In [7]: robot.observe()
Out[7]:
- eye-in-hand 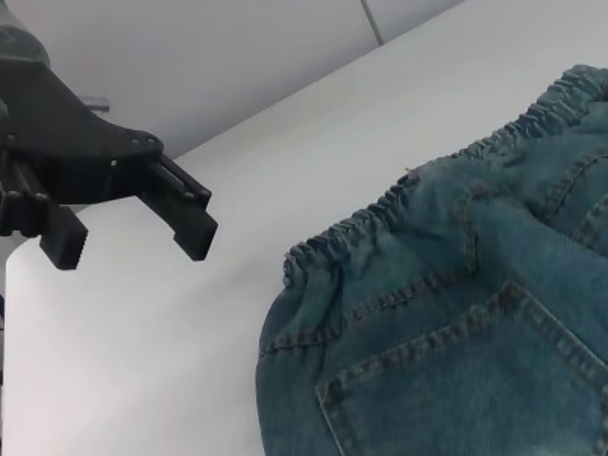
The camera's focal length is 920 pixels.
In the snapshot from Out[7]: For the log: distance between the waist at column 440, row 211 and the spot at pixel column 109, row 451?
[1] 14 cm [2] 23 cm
2
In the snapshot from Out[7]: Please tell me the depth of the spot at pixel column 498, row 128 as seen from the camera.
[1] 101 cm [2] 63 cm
2
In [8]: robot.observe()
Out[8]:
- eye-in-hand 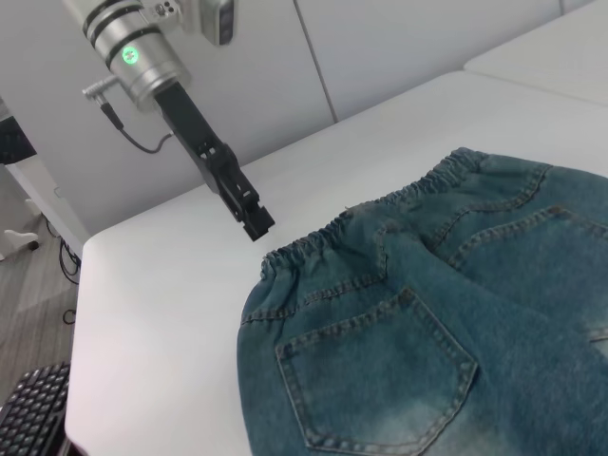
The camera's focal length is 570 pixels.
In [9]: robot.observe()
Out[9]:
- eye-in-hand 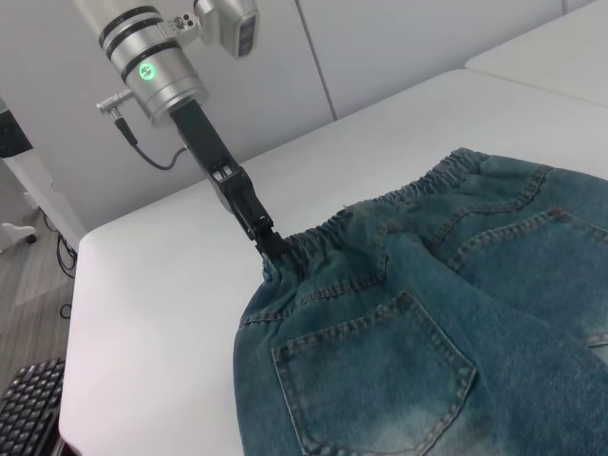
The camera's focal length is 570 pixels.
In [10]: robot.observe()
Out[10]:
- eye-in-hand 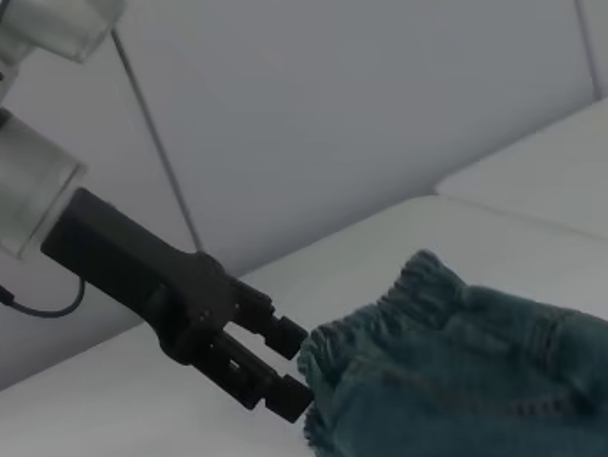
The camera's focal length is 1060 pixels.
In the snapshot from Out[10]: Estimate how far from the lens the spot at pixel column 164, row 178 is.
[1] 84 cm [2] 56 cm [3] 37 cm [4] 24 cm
1
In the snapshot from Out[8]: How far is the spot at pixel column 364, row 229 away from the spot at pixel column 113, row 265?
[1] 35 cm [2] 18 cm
1
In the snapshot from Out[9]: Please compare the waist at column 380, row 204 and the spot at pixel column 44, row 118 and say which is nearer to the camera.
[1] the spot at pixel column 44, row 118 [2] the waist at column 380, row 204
2
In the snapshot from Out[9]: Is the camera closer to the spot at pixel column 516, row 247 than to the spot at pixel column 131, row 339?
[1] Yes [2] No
1
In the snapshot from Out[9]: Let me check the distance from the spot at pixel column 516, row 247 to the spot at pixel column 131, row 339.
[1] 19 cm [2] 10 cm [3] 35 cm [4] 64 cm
3
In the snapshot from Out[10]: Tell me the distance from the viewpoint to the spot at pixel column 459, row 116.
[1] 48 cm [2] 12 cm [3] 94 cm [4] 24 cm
3
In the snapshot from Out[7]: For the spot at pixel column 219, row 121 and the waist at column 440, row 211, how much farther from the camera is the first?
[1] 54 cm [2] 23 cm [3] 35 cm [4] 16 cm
3
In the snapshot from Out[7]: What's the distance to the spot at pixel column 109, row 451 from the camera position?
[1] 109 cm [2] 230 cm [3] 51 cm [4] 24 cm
3
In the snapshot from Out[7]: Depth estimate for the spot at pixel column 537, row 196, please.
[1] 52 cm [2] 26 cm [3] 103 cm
1
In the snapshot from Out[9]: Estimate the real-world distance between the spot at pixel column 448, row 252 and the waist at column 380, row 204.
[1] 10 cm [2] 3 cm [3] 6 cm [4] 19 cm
1
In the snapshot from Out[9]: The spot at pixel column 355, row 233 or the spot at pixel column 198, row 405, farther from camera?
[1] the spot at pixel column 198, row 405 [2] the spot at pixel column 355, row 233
2
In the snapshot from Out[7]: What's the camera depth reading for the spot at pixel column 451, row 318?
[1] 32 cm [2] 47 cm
2
